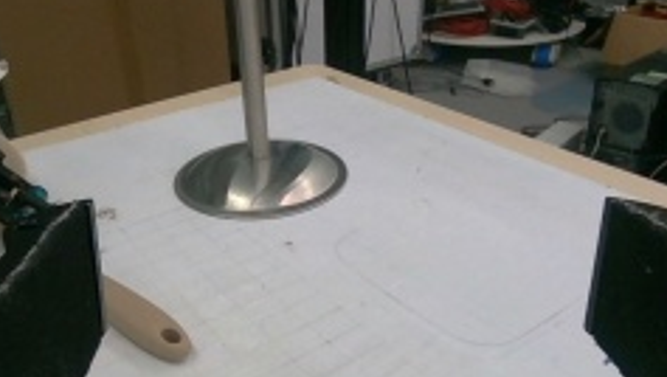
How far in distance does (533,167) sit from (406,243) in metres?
0.167

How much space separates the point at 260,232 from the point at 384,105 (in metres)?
0.284

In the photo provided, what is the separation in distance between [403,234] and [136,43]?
1813mm

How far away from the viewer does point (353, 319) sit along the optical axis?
35.7 centimetres

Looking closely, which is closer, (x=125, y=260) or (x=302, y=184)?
(x=125, y=260)

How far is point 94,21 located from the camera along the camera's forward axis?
1.927 metres

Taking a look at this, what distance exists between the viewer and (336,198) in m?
0.488

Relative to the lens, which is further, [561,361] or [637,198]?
[637,198]

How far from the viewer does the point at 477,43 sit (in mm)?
3068

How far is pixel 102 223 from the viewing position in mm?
460

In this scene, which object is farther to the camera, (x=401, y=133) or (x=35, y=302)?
(x=401, y=133)

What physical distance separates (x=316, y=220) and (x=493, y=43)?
2.813 metres

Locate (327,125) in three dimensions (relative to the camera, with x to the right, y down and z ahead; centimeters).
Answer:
(-0.7, -6.5, 63.3)

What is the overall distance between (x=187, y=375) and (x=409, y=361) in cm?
11.8

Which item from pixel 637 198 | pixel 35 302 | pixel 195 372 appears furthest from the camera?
pixel 637 198

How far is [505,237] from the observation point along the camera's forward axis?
0.435 m

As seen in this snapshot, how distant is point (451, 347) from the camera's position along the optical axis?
1.105ft

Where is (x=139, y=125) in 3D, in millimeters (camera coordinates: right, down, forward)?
(-210, -68, 646)

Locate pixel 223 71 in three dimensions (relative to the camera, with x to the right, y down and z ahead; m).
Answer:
(-0.402, -0.424, 2.214)

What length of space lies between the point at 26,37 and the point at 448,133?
1.698m

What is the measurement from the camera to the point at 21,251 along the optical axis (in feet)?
0.244

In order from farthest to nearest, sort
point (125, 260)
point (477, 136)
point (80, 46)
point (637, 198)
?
point (80, 46) > point (477, 136) > point (637, 198) > point (125, 260)

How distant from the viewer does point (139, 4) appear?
1977mm
